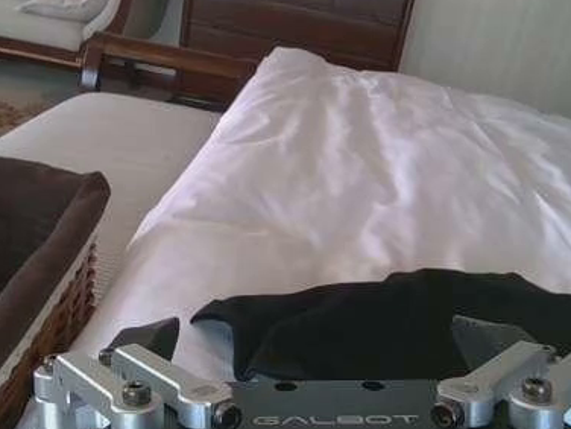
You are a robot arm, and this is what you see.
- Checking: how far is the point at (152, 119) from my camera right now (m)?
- 1.44 m.
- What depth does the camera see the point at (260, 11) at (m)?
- 2.94 m.
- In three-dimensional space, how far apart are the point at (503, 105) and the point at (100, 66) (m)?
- 1.07 m.
